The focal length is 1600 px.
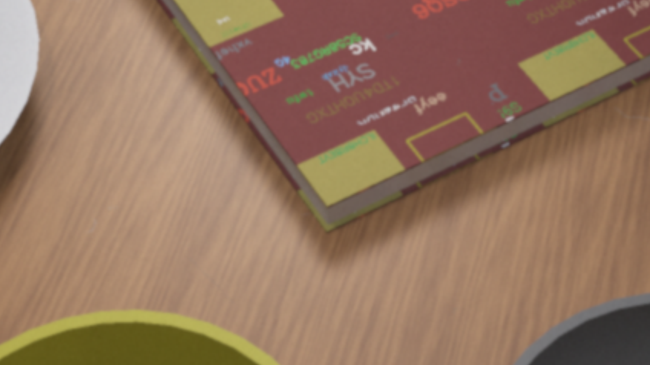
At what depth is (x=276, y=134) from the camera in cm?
47.1

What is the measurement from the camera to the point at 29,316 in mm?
448

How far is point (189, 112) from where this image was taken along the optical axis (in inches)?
19.42

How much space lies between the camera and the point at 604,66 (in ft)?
1.603

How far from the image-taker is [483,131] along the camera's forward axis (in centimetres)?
47.3

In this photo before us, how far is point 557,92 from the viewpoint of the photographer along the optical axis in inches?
18.98

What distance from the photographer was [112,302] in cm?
45.1

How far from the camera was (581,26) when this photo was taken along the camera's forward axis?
1.636 ft
